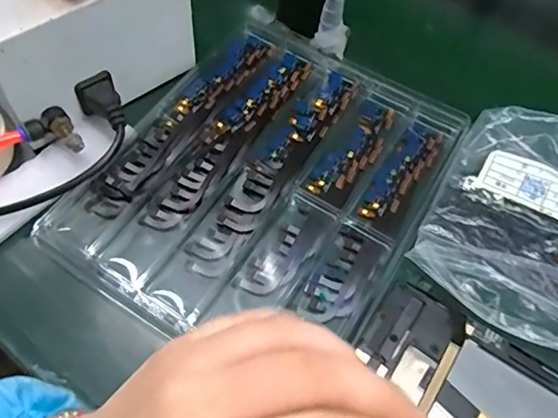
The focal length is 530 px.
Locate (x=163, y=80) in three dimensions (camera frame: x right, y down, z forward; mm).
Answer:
(-97, -108, 435)

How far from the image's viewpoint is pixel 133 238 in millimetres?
362

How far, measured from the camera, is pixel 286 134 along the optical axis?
412mm

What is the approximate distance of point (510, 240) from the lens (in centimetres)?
37.6

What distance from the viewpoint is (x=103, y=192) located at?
1.228 feet

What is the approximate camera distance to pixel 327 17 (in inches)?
17.50

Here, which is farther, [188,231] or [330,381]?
[188,231]

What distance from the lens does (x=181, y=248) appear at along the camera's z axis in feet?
1.171

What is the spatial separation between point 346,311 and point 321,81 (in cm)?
20.4

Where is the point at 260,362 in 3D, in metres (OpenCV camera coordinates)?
(-0.006, 0.047, 0.162)

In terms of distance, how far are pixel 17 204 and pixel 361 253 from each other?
24.0 cm

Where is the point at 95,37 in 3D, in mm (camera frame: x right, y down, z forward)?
(-130, -122, 364)

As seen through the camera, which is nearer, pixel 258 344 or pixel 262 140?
pixel 258 344

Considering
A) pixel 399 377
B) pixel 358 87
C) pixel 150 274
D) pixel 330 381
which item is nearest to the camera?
pixel 330 381

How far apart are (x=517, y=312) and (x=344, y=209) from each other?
131 millimetres

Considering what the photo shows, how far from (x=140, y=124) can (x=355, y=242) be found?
0.610ft

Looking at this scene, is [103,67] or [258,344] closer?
[258,344]

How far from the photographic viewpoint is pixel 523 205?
388mm

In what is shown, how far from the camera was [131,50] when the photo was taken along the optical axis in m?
0.392

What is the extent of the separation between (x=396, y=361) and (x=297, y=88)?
23.7 centimetres

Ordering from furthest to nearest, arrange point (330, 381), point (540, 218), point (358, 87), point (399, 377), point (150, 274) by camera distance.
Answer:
point (358, 87), point (540, 218), point (150, 274), point (399, 377), point (330, 381)

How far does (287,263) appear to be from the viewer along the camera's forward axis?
14.16 inches
